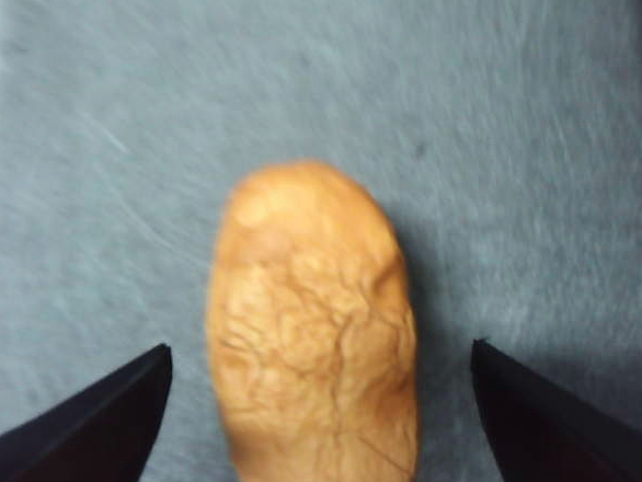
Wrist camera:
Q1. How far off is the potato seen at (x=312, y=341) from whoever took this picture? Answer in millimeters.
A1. 112 millimeters

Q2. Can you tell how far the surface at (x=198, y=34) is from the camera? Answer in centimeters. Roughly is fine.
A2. 17 centimeters

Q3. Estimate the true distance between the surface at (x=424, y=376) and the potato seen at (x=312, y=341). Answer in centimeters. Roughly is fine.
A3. 6 centimeters

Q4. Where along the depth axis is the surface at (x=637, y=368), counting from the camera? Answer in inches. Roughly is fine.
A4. 6 inches

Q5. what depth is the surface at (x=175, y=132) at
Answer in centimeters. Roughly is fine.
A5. 17 centimeters

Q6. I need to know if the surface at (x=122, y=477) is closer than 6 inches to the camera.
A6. yes

